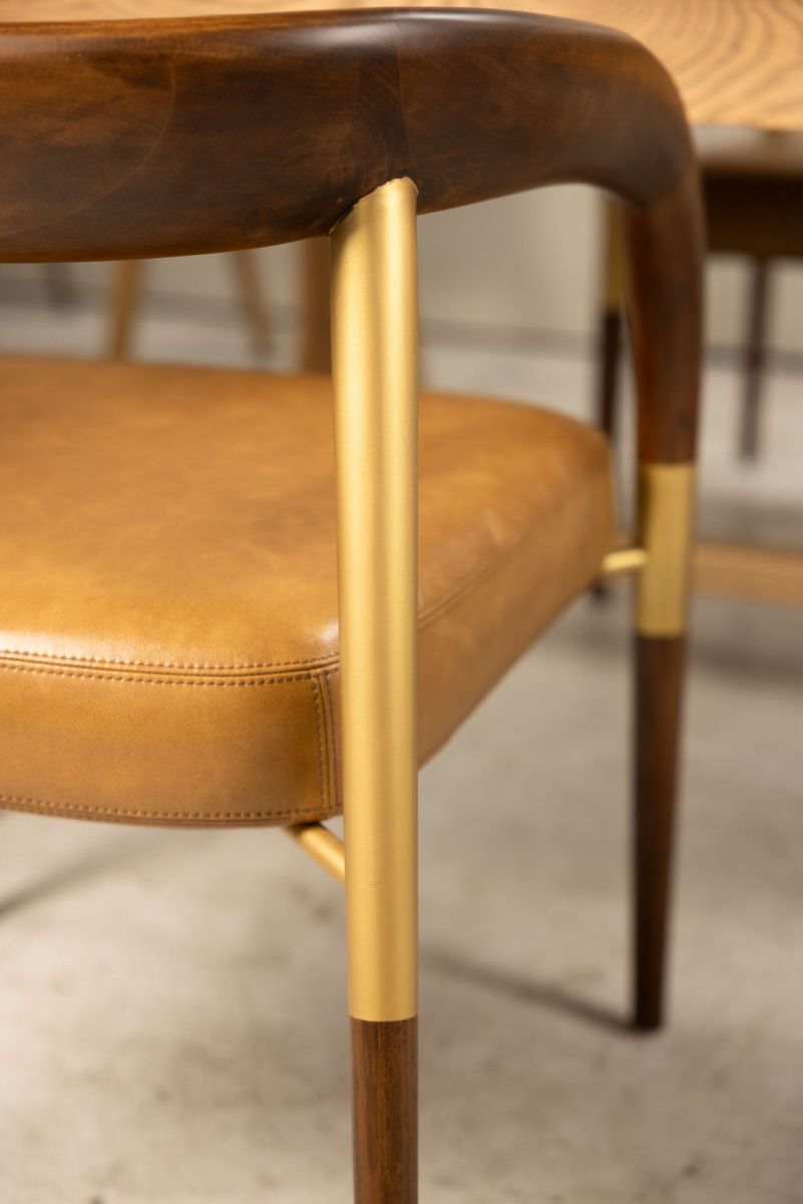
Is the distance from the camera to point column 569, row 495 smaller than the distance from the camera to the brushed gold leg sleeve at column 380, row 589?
no
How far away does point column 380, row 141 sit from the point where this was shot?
89.7 cm
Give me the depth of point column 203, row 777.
100.1 cm
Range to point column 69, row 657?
100.5 cm
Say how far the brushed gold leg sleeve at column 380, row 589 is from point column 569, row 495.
29.6 cm
